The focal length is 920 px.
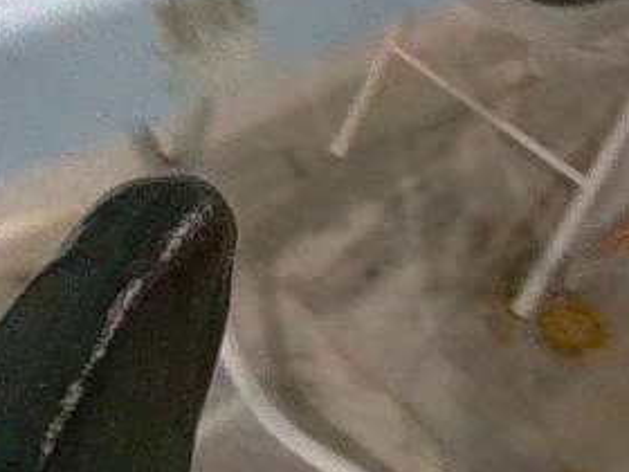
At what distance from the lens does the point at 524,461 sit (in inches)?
37.97

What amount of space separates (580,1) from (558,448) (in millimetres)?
476

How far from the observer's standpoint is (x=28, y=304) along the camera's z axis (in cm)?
7.8

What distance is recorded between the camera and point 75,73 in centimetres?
25.5

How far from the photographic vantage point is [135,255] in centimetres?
8.0

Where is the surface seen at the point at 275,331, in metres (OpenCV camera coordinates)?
(-0.043, 0.112, 1.114)

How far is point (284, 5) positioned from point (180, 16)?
0.120ft

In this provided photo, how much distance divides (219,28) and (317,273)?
2.989ft

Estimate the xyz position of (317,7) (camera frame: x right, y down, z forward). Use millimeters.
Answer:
(1, -74, 296)

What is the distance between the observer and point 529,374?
1045mm

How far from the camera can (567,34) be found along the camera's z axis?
0.901 meters

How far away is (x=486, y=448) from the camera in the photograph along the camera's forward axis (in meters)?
0.981

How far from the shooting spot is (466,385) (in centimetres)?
104.0

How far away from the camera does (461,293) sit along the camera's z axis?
1.141 m

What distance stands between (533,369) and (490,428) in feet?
0.320

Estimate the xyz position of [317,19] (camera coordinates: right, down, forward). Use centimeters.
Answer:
(0.1, -7.1, 29.8)
